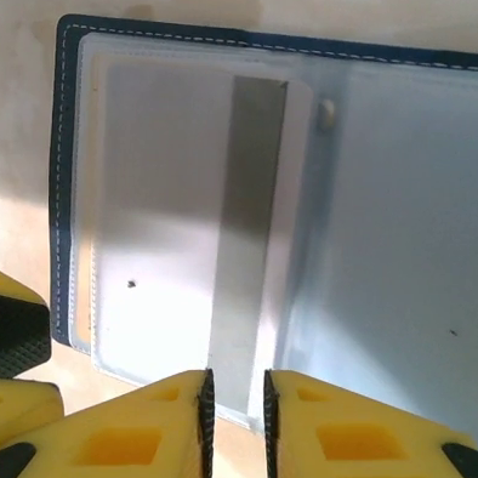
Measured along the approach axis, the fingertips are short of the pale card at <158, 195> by 2.1 inches.
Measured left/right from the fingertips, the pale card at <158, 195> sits 0.9 inches to the left.
